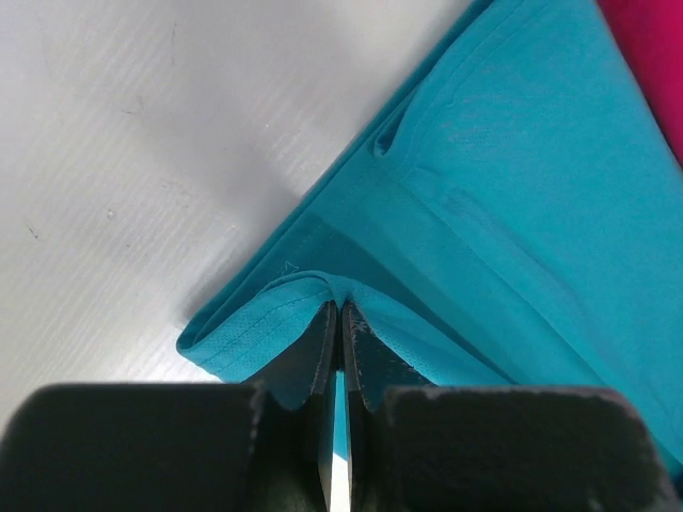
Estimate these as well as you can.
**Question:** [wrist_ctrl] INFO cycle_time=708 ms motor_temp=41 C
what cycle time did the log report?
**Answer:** The log reported a cycle time of 708 ms.

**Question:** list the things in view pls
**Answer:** Teal fabric, part of something bright pink, a pale scuffed surface and the black gripper fingers.

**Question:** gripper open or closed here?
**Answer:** closed, or nearly so

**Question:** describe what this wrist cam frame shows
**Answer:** A dark gripper is at a folded edge of teal fabric lying on a pale, scuffed surface, with something bright pink in the top right corner.

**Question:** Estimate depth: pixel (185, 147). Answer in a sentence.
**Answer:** From the viewpoint of this photo, pixel (185, 147) is 159 mm away.

